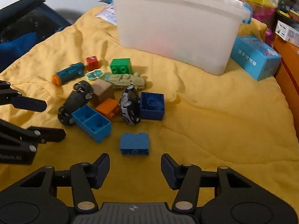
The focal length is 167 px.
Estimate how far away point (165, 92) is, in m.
0.245
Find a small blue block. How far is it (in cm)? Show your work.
Position in the image: (135, 144)
Edges: (119, 143), (149, 143)
Size in pixels = 149 - 119 = 30 px
Actual size ≈ 3.2 cm
Depth = focal length × actual size / size in pixels = 167 × 3.2 / 30 = 17.8 cm
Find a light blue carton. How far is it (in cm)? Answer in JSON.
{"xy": [254, 57], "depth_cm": 26.8}
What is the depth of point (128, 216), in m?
0.052
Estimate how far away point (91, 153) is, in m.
0.184
